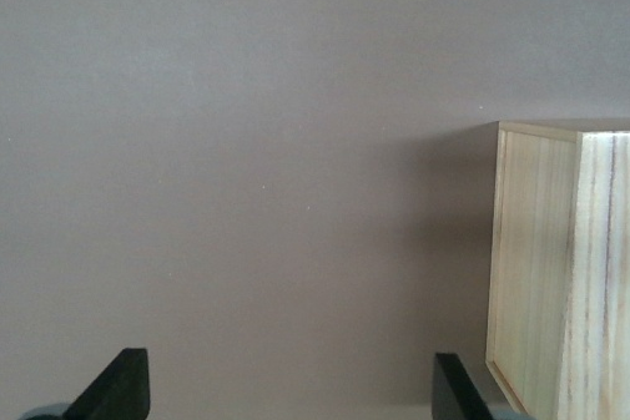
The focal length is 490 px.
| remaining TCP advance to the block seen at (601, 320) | 0.281 metres. |
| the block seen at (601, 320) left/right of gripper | Right. |
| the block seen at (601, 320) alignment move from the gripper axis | Right by 0.273 metres, then down by 0.078 metres. |
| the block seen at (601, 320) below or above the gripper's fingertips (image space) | Above. |
